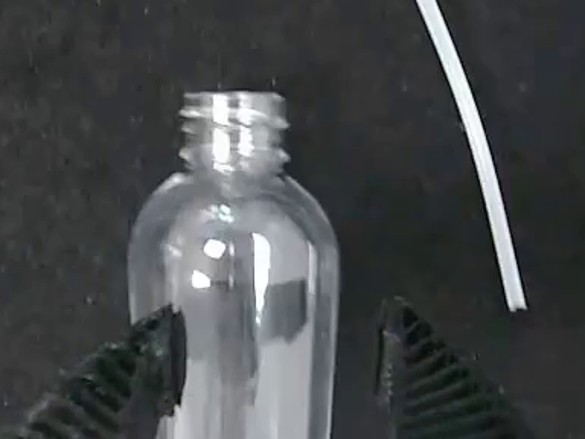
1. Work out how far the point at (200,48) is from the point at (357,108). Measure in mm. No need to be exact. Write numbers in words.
thirty-eight millimetres
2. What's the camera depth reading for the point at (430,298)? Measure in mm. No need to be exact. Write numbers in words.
one hundred seventy millimetres
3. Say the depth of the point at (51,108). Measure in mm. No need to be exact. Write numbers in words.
one hundred fifty-one millimetres
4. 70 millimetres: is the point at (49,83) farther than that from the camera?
yes
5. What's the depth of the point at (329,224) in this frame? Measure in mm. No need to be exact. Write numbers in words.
one hundred sixty-two millimetres
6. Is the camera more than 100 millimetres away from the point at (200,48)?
yes
